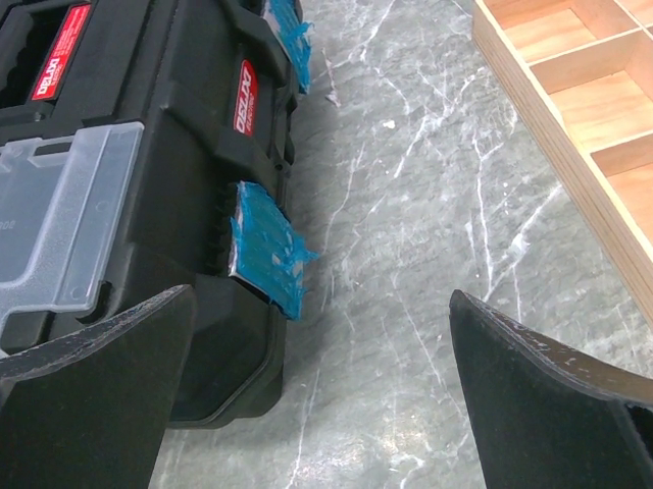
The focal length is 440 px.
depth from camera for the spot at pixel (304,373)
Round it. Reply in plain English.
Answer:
The range from the camera to the spot at pixel (304,373) is 36cm.
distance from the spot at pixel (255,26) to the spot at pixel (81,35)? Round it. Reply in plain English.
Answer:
The segment joining the spot at pixel (255,26) and the spot at pixel (81,35) has a length of 12cm.
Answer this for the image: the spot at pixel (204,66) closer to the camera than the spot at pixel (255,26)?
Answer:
Yes.
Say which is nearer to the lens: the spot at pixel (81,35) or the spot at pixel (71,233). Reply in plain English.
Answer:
Looking at the spot at pixel (81,35) and the spot at pixel (71,233), what sits nearer the lens is the spot at pixel (71,233).
